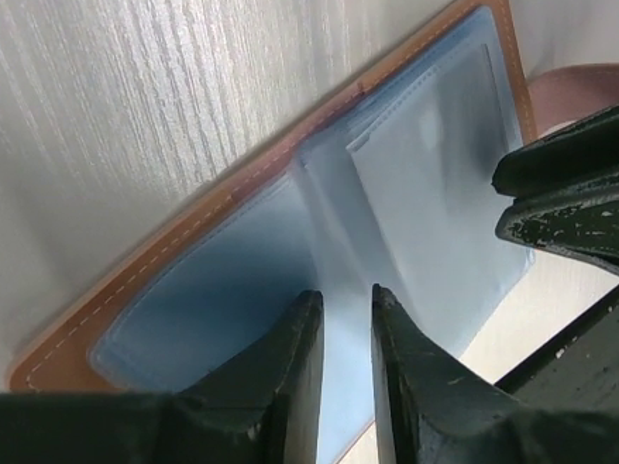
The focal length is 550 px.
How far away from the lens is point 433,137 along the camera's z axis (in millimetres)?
149

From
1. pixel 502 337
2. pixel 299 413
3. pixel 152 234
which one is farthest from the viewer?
pixel 502 337

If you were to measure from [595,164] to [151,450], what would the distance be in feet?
0.470

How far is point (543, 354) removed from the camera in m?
0.255

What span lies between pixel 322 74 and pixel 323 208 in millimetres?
32

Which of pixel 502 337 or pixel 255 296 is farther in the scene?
pixel 502 337

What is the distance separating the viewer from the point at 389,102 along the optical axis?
0.136 m

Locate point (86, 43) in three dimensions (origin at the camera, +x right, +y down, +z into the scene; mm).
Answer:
(-40, -34, 101)

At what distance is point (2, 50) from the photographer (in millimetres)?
94

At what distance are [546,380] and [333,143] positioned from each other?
0.194 m

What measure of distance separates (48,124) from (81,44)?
0.016 meters

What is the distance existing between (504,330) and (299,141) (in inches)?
5.52

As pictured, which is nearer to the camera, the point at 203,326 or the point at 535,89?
the point at 203,326

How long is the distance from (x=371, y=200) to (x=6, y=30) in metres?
0.087

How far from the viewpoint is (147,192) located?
117mm

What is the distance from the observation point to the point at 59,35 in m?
0.098

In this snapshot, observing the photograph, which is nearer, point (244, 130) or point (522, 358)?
point (244, 130)

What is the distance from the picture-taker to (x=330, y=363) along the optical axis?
0.158m

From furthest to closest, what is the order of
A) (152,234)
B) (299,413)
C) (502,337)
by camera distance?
1. (502,337)
2. (152,234)
3. (299,413)

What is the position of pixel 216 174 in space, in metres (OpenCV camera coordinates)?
(-0.021, -0.013, 0.124)

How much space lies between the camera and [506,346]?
0.231 meters

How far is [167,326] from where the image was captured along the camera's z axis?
0.123 metres

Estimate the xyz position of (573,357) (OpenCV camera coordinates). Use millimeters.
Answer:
(133, 64, 270)
